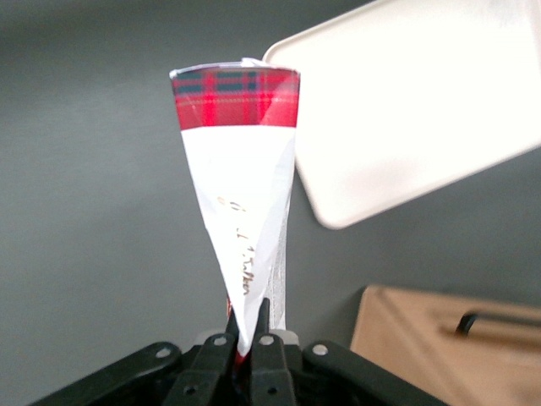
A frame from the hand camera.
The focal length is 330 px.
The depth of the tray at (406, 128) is 46 cm.
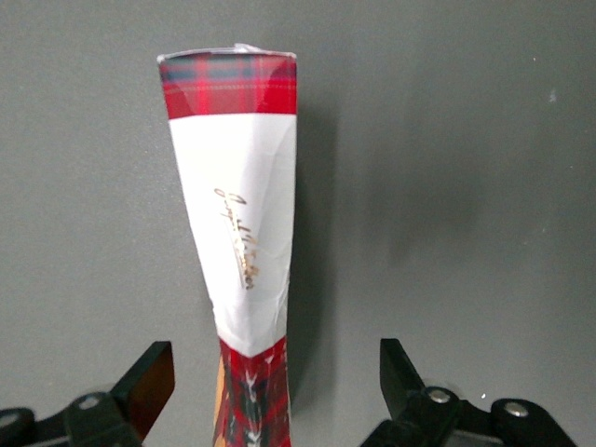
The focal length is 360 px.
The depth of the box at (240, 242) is 11 cm.
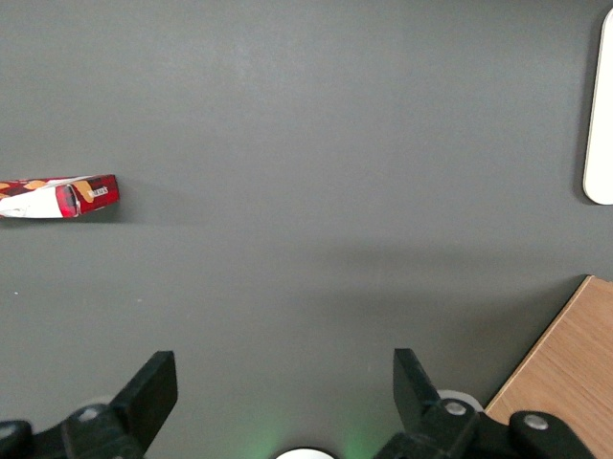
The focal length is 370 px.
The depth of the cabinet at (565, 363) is 51 cm.
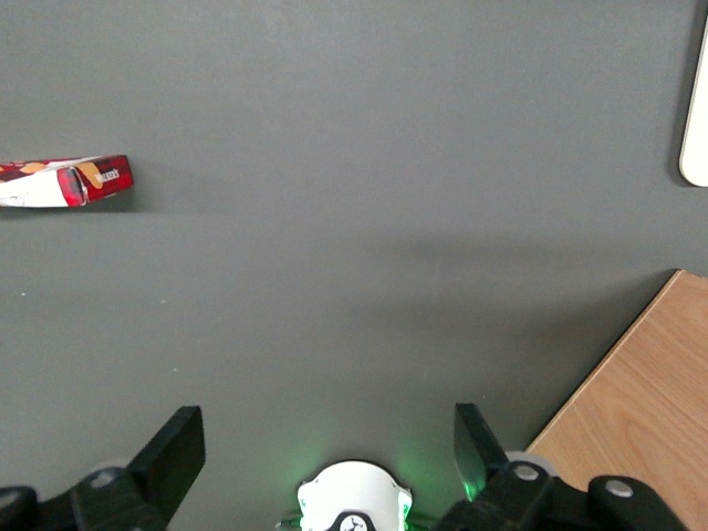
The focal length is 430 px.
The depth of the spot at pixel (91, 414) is 68 cm.
